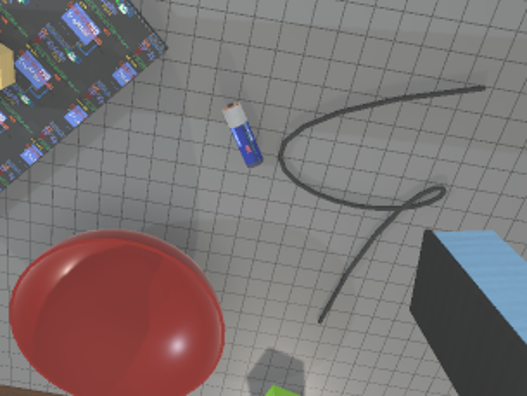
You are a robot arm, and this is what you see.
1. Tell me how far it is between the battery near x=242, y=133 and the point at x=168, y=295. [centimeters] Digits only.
17.2
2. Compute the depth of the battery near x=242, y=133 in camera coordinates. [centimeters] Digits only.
33.3
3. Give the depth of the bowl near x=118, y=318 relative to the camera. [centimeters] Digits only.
41.9
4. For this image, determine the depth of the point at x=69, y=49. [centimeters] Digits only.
29.6
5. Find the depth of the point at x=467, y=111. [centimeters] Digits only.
35.2
